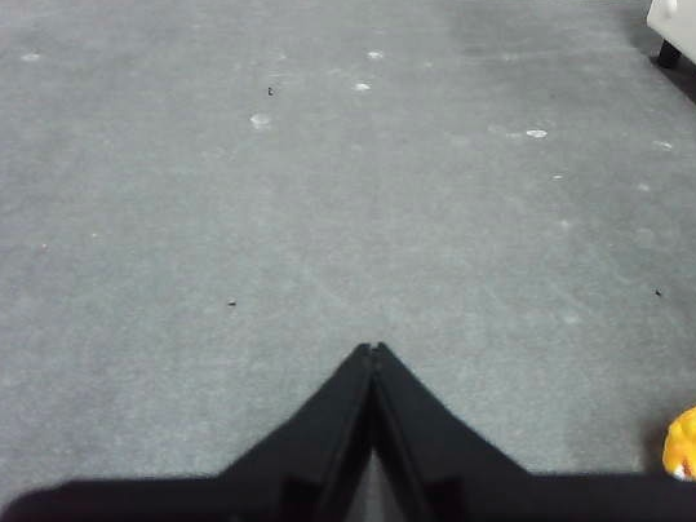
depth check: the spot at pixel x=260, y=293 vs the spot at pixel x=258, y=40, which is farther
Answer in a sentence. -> Checking the spot at pixel x=260, y=293 against the spot at pixel x=258, y=40, the farther from the camera turns out to be the spot at pixel x=258, y=40.
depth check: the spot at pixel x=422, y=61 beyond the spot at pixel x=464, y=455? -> Yep.
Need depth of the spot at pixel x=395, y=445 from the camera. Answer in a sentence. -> In camera coordinates, the spot at pixel x=395, y=445 has a depth of 91 millimetres.
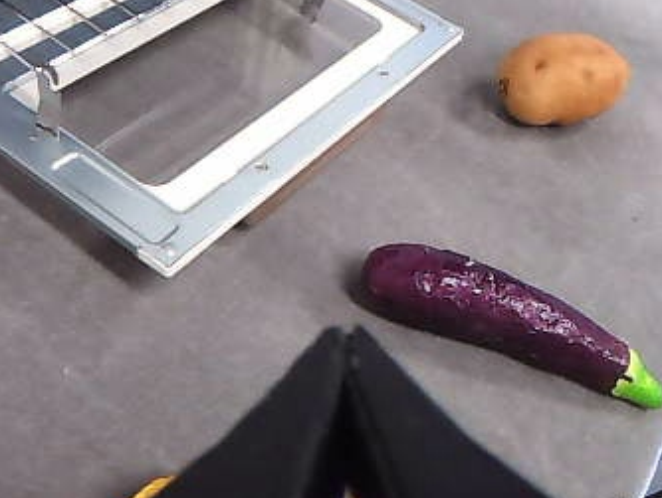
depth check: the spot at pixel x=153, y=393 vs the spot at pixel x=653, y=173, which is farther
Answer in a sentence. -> Checking the spot at pixel x=153, y=393 against the spot at pixel x=653, y=173, the farther from the camera turns out to be the spot at pixel x=653, y=173.
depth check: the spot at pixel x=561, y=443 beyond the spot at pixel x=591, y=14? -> Nope.
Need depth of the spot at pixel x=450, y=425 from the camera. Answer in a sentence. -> In camera coordinates, the spot at pixel x=450, y=425 has a depth of 99 millimetres.
